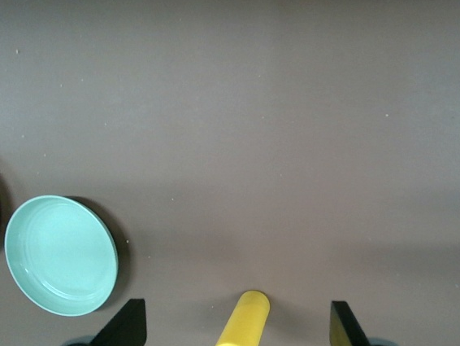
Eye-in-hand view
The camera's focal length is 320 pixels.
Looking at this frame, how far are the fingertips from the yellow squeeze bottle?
Approximately 8.8 in.
